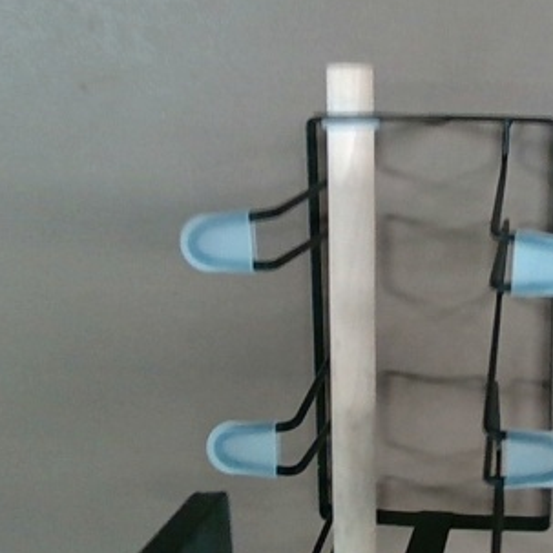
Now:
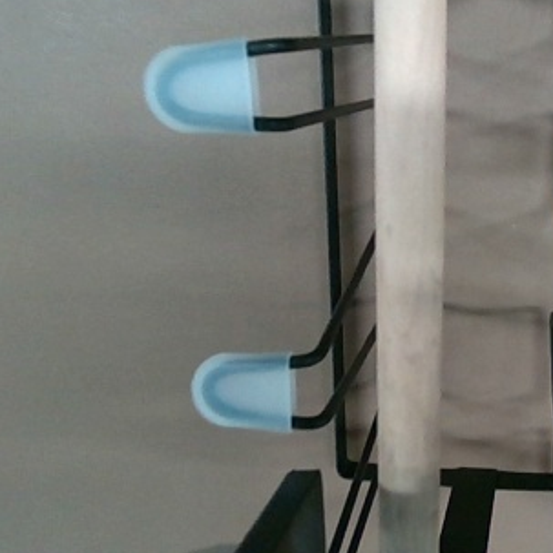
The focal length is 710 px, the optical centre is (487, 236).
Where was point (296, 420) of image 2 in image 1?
[280, 469]
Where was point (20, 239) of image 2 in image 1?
[63, 320]
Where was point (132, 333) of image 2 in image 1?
[152, 397]
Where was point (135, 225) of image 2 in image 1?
[157, 309]
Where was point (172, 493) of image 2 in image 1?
hidden
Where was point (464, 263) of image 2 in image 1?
[424, 340]
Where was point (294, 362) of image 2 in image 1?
[279, 427]
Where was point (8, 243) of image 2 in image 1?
[52, 323]
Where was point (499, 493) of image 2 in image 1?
[452, 532]
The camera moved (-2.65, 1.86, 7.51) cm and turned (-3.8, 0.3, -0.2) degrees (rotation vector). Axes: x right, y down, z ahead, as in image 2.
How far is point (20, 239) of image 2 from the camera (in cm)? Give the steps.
Same point in image 1: (63, 320)
Lens distortion: small
Without the rotation = (63, 320) rotated by (3.8, -0.3, 0.2) degrees = (60, 271)
Disparity in x = 60 − 20 = 40 px
Pixels from centre = 60 − 487 = -427 px
Depth = (focal length × move right − pixels from centre × move ahead) ÷ disparity = (710 × (-2.65) − (-427) × 7.51) ÷ 40 = (-1881.5 − (-3206.77)) ÷ 40 = 1325.27 ÷ 40 = 33.1 cm
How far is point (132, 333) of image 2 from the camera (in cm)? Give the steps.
Same point in image 1: (152, 397)
Lens distortion: small
Without the rotation = (152, 397) rotated by (3.8, -0.3, 0.2) degrees = (151, 347)
Disparity in x = 151 − 132 = 19 px
Pixels from centre = 151 − 487 = -336 px
Depth = (focal length × move right − pixels from centre × move ahead) ÷ disparity = (710 × (-2.65) − (-336) × 7.51) ÷ 19 = (-1881.5 − (-2523.36)) ÷ 19 = 641.86 ÷ 19 = 33.8 cm
